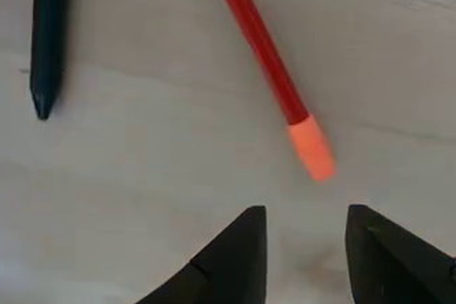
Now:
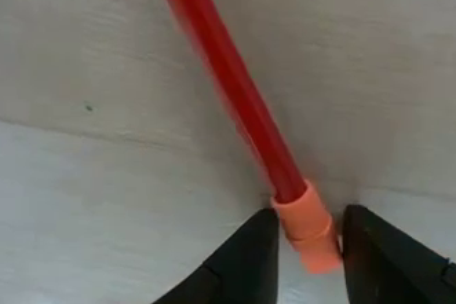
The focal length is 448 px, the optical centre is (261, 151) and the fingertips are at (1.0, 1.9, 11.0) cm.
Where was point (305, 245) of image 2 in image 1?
[308, 155]
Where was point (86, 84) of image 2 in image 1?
[172, 49]
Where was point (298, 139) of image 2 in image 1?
[304, 86]
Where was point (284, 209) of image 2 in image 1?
[292, 130]
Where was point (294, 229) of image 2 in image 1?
[299, 144]
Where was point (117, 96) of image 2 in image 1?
[191, 58]
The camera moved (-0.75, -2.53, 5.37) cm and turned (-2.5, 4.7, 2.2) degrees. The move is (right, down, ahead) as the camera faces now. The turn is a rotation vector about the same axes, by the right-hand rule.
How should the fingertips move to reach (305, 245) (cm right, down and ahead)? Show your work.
Same point in image 1: (308, 155)
Lens distortion: small
Corrected for the turn = (308, 155) rotated by (2.5, -4.7, -2.2) degrees = (271, 134)
Parallax in y = 134 − 245 = -111 px
Pixels from centre = 134 − 151 = -17 px
Depth = (focal length × move down − pixels from centre × move ahead) / parallax = (448 × (-2.53) − (-17) × 5.37) / (-111) = (-1133.44 − (-91.29)) / (-111) = -1042.15 / (-111) = 9.4 cm
Right of the camera = (x − centre x) × depth / focal length = (305 − 261) × 9.4 / 448 = 0.9 cm
Down from the camera = (y − centre y) × depth / focal length = (245 − 151) × 9.4 / 448 = 2.0 cm
Offset = (right, down, depth) − fingertips = (0.9, 2.0, 9.4) − (1.0, 1.9, 11.0) = (-0.1, 0.1, -1.6) cm
If I closed now, would that point be between the fingertips? yes
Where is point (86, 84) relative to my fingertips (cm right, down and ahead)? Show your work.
Same point in image 1: (172, 49)
Lens distortion: small
Corrected for the turn = (172, 49) rotated by (2.5, -4.7, -2.2) degrees = (127, 30)
Parallax in y = 30 − 84 = -54 px
Pixels from centre = 30 − 151 = -121 px
Depth = (focal length × move down − pixels from centre × move ahead) / parallax = (448 × (-2.53) − (-121) × 5.37) / (-54) = (-1133.44 − (-649.77)) / (-54) = -483.67 / (-54) = 9.0 cm
Right of the camera = (x − centre x) × depth / focal length = (86 − 261) × 9.0 / 448 = -3.5 cm
Down from the camera = (y − centre y) × depth / focal length = (84 − 151) × 9.0 / 448 = -1.3 cm
Offset = (right, down, depth) − fingertips = (-3.5, -1.3, 9.0) − (1.0, 1.9, 11.0) = (-4.5, -3.2, -2.0) cm
If I closed now, would that point be between the fingertips? no
